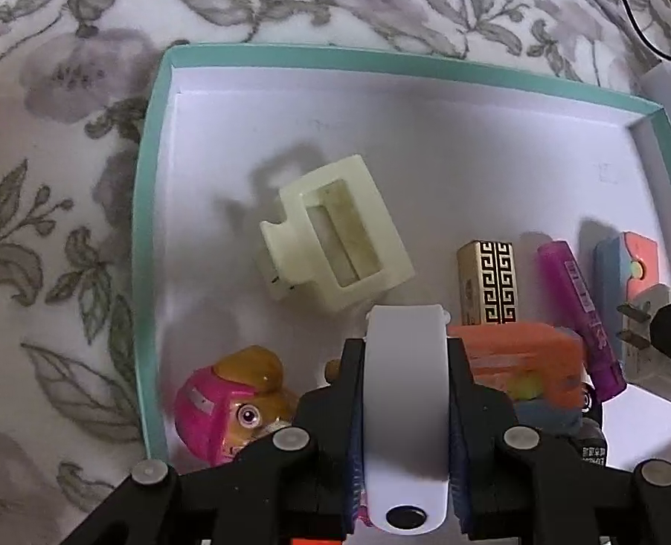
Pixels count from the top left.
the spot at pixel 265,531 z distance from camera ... 60 mm
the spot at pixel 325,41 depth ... 205 mm
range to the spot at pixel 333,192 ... 163 mm
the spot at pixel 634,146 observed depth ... 247 mm
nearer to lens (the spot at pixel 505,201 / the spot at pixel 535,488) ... the spot at pixel 535,488
